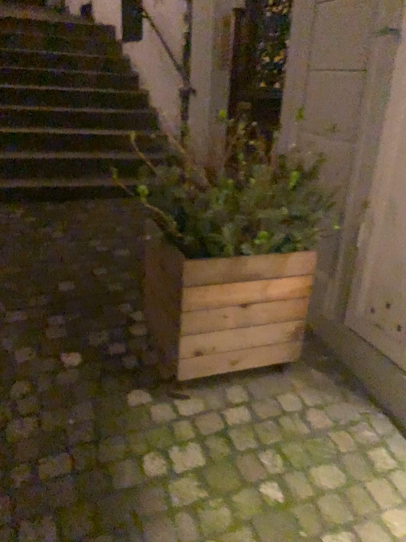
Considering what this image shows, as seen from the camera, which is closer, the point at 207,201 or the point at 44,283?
the point at 207,201

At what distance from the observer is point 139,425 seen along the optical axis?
1591 mm

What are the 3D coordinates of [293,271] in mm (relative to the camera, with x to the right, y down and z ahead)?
(336, 22, 1666)

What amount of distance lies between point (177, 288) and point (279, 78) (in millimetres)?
1648

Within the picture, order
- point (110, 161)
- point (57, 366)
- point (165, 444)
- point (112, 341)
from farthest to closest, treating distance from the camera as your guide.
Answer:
point (110, 161), point (112, 341), point (57, 366), point (165, 444)

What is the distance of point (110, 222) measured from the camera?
322 cm

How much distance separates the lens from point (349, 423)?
1638mm

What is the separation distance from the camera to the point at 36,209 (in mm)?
3465

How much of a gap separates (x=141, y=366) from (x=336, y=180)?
1131mm

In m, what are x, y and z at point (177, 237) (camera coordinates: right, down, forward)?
(-0.09, -0.11, 1.73)

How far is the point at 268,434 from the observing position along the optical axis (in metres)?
1.58

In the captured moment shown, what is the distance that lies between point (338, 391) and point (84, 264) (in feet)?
5.14

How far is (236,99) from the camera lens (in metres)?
3.04

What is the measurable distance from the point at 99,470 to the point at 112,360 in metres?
0.53

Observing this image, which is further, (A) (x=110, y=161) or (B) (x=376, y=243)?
(A) (x=110, y=161)

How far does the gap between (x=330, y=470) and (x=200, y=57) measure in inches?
111

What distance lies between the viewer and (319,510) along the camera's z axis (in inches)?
52.8

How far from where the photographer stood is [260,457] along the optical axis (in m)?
1.49

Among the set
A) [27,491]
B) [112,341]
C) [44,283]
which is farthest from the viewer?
[44,283]

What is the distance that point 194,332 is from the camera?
1.61 metres

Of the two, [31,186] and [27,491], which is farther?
[31,186]

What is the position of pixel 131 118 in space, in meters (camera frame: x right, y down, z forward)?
(-0.70, -1.45, 4.51)

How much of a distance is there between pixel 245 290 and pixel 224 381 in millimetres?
418
